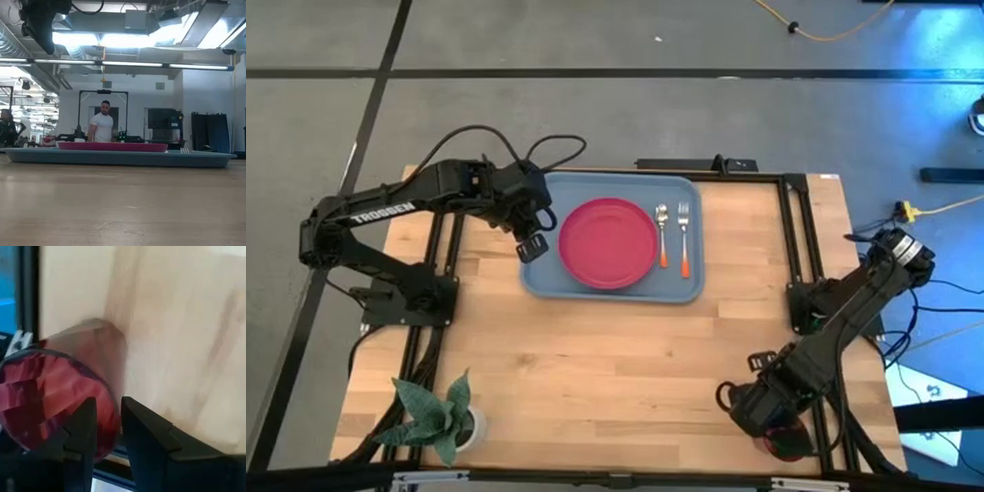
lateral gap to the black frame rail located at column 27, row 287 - left: 0.08 m
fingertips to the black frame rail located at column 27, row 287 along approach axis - 0.15 m
